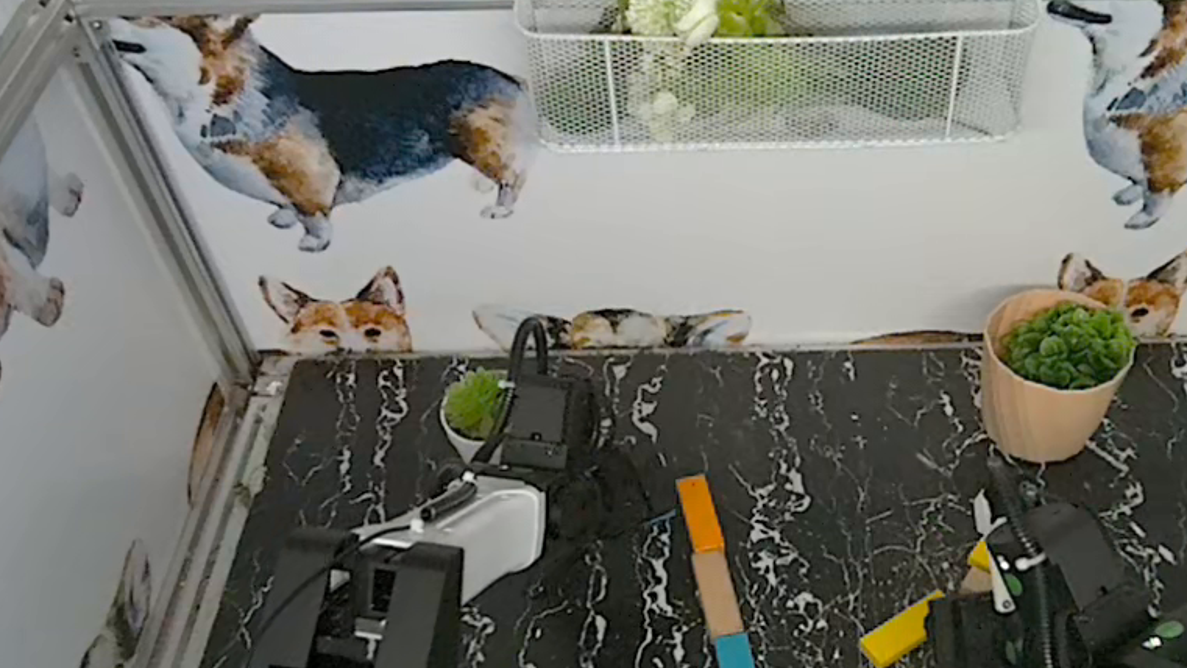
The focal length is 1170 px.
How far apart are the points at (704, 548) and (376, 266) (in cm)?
45.1
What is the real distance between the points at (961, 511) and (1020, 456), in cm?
8.6
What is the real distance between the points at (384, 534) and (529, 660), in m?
0.40
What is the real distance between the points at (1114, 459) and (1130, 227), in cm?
23.7
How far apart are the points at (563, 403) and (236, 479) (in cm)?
48.2
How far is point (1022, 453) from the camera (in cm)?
113.3
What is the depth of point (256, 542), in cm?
109.7
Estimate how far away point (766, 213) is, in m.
1.14
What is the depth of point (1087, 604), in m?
0.69
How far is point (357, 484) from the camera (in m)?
1.14
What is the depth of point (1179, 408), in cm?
119.8
